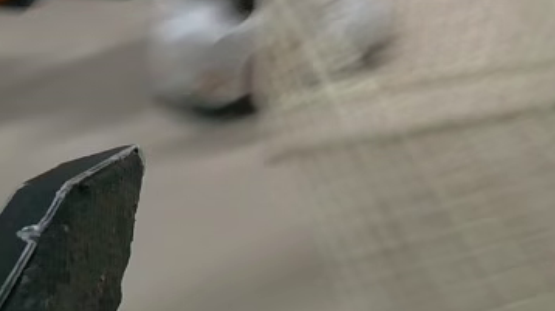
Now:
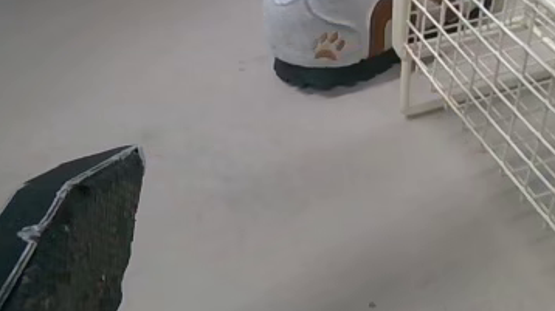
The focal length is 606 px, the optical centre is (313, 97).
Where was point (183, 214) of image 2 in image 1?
hidden
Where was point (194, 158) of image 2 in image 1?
hidden
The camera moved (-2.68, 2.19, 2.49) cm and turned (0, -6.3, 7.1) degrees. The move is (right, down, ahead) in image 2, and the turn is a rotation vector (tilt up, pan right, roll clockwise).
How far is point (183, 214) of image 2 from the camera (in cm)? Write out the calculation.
In image 1: hidden, so can't triangulate
Depth by eye ≈ 23.7 cm
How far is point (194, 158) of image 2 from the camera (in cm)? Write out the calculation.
In image 1: hidden, so can't triangulate
Depth by eye ≈ 26.2 cm
